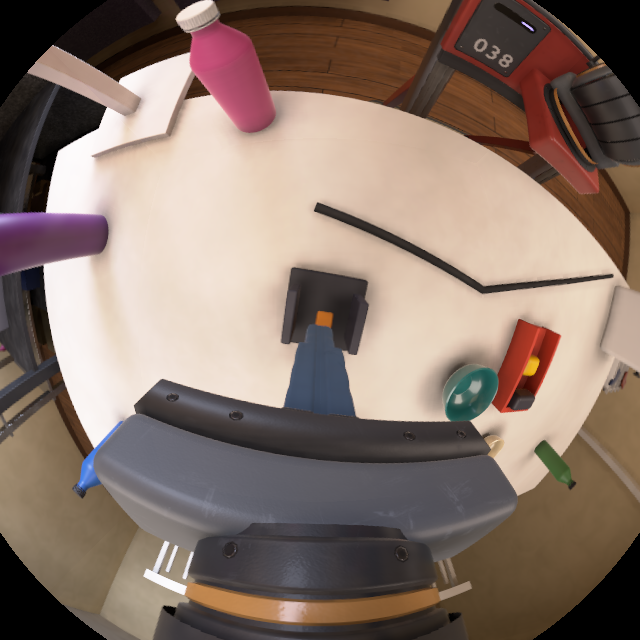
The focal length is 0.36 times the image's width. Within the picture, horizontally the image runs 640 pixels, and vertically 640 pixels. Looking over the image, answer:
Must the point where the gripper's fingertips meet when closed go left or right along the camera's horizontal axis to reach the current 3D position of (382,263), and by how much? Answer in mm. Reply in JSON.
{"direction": "right", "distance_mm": 77}

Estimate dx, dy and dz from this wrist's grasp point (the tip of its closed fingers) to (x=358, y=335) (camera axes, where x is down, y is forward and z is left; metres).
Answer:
(0.000, 0.021, -0.040)

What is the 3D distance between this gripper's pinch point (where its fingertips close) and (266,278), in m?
0.113

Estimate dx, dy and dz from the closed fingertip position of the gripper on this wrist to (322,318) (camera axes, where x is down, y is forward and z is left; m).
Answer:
(-0.017, 0.021, -0.004)

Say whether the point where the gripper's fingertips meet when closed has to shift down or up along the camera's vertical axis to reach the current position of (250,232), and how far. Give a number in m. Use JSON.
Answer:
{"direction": "up", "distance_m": 0.121}

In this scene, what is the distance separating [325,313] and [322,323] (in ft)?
0.035

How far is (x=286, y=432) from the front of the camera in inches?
2.53

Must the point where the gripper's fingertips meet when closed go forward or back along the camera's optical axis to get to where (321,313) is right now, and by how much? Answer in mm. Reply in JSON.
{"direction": "forward", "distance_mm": 22}

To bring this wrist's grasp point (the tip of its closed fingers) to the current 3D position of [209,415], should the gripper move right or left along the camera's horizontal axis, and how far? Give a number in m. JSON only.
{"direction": "left", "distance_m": 0.033}

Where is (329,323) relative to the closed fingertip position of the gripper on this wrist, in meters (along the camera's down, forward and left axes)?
(-0.012, 0.021, -0.011)

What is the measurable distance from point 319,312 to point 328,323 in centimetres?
1.4

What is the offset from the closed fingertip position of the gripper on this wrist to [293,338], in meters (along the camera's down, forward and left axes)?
(0.007, 0.072, 0.031)

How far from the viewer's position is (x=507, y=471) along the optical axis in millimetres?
429

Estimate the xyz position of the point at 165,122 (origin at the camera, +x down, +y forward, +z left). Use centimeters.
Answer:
(-27.9, 18.8, 21.8)

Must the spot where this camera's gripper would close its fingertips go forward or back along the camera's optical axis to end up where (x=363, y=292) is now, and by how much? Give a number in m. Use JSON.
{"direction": "forward", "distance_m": 0.055}

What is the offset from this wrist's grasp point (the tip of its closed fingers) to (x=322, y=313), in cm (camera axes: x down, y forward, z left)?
(-2.2, 2.3, -0.4)

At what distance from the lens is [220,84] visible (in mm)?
110

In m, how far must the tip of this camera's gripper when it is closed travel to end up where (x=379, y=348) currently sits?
0.125

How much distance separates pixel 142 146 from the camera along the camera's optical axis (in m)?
0.208

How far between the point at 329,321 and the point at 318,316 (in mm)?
12
